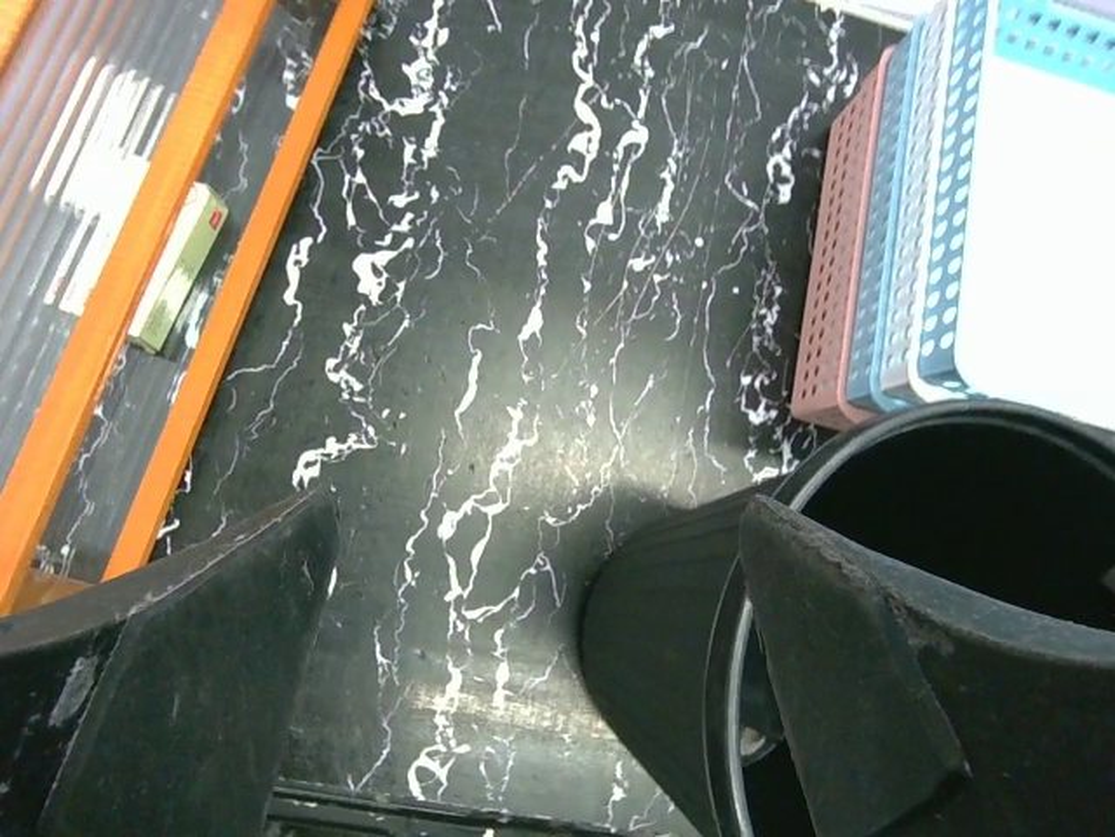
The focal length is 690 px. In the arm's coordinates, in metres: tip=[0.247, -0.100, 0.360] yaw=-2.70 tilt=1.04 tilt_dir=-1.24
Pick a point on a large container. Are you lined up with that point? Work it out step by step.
Large container: at (981, 492)
Spot straight below the gripper: (460, 526)
Gap right in the image ≈ 0.236 m
Gap up in the image ≈ 0.013 m
Image right, in the arm's axes = (cos(yaw), sin(yaw)) = (cos(-2.70), sin(-2.70)) = (-0.904, -0.427)
Image up, in the arm's axes = (-sin(yaw), cos(yaw)) = (0.427, -0.904)
Move = gap right × image right + gap up × image up = 0.236 × (-0.904, -0.427) + 0.013 × (0.427, -0.904) = (-0.208, -0.113) m
New position = tip + move = (0.247, -0.100) + (-0.208, -0.113) = (0.039, -0.213) m
Distance to move = √((-0.208)² + (-0.113)²) = 0.237 m
Lined up (within 0.02 m)? 0.237 ≥ 0.02, so no
